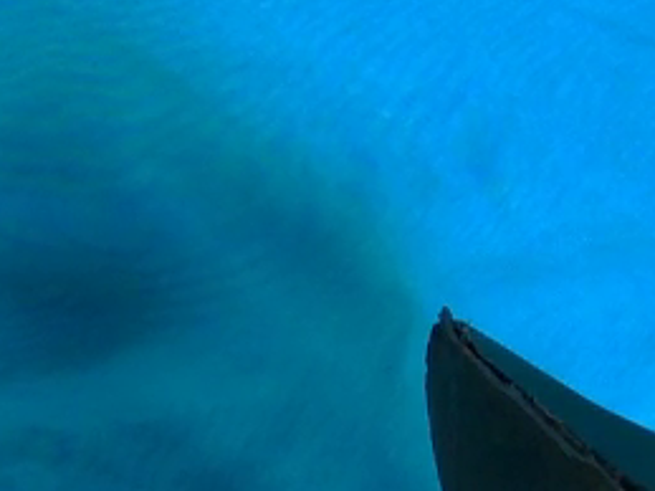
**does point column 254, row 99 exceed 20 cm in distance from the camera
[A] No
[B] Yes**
[A]

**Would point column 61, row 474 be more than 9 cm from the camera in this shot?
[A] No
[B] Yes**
[B]

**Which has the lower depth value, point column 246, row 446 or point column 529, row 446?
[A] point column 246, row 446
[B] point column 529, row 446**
[B]

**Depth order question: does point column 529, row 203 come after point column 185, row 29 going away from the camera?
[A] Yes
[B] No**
[A]

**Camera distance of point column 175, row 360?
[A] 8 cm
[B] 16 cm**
[B]

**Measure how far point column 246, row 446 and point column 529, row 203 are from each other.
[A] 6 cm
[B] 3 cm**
[A]

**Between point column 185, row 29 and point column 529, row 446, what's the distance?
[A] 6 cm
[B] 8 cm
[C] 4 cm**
[B]

